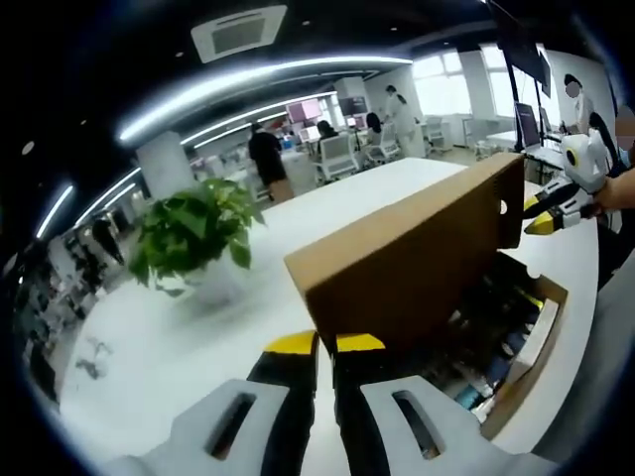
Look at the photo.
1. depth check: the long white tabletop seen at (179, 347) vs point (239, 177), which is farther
Point (239, 177)
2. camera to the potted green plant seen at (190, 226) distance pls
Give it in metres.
Around 0.304 m
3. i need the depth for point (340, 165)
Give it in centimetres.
Around 274.4 cm
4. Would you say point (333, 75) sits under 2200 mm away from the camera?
No
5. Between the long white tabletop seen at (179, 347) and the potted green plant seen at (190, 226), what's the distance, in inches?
Around 12.2 in
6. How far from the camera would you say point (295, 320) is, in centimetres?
Around 37.7 cm
